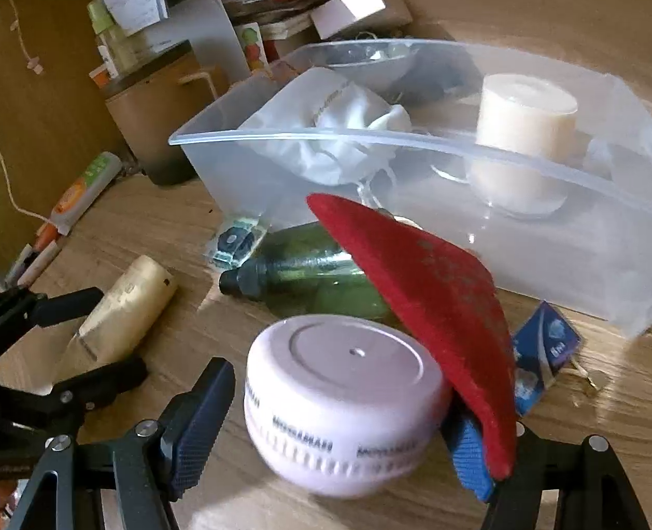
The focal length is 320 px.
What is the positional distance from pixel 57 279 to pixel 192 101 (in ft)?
0.68

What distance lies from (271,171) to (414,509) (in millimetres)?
152

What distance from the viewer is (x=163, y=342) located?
158mm

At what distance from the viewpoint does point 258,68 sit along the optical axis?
0.25 metres

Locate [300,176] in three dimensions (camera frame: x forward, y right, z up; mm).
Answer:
(135, -11, 39)

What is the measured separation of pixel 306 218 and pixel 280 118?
69 millimetres

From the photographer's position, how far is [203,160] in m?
0.15

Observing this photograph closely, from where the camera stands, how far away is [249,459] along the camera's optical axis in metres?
0.11

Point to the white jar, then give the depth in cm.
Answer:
[341, 401], 6.7 cm

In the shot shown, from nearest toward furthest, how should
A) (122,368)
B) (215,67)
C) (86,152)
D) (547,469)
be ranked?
(547,469)
(122,368)
(215,67)
(86,152)

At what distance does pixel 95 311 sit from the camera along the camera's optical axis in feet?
0.49

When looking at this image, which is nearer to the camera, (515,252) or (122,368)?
(515,252)

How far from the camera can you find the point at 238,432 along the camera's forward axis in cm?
12.1

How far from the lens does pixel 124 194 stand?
283 millimetres

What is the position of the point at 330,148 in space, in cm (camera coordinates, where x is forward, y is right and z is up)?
(11.4, 0.2, 4.3)

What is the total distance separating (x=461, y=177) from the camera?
97mm

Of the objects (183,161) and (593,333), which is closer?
(593,333)

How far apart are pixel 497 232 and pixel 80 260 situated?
0.32 metres

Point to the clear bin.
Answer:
[592, 255]
